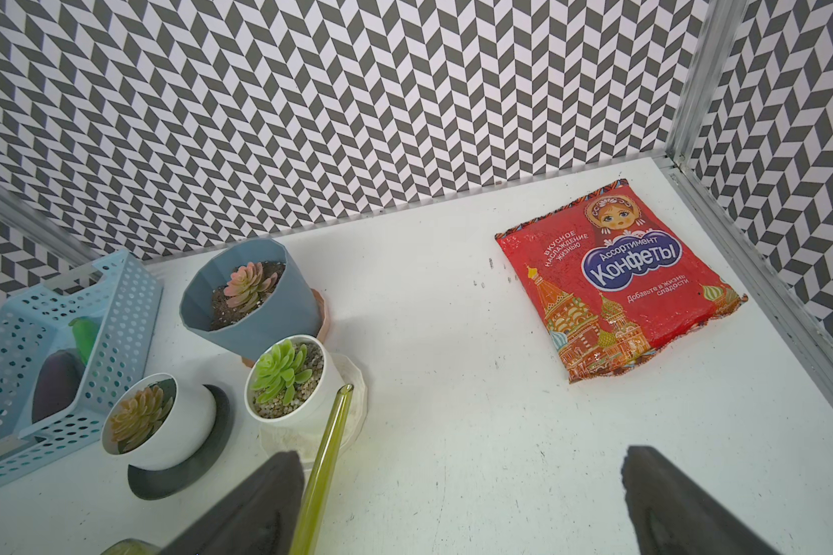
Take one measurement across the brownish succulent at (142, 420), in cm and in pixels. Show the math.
Real size ≈ 5.0 cm
Opposite edges: (125, 400), (153, 433)
Size in pixels = √((153 − 125)² + (433 − 400)²) = 43 px
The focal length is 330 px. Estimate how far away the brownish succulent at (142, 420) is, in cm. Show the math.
Distance = focal length × real size ÷ size in pixels = 330 × 5.0 ÷ 43 = 38.4 cm
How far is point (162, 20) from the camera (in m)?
0.43
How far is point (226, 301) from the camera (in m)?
0.44
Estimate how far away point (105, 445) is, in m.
0.39
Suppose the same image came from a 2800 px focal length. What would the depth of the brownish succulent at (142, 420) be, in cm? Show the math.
Distance = focal length × real size ÷ size in pixels = 2800 × 5.0 ÷ 43 = 325.6 cm
